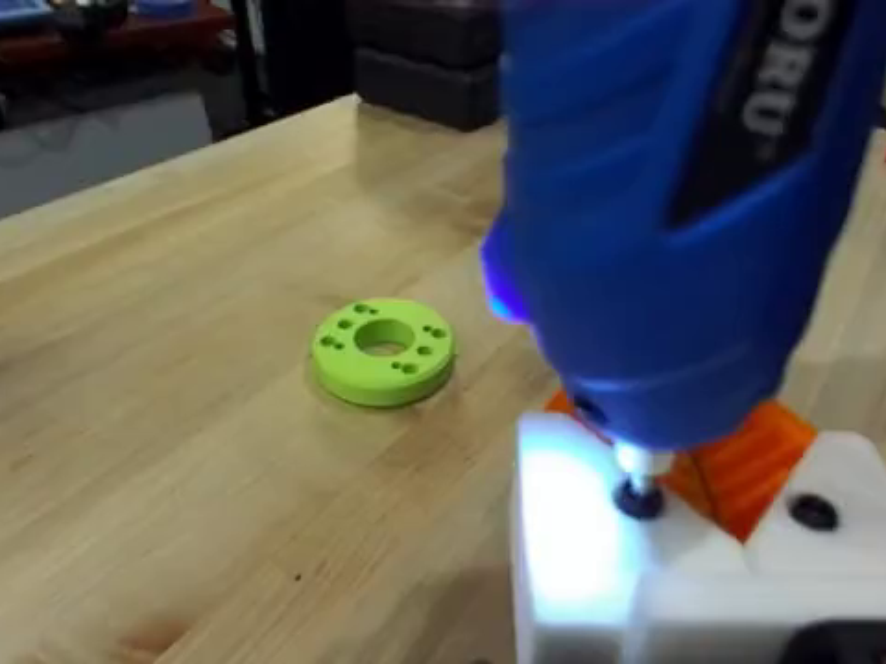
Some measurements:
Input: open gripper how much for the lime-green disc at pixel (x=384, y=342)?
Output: About 8.5 centimeters.
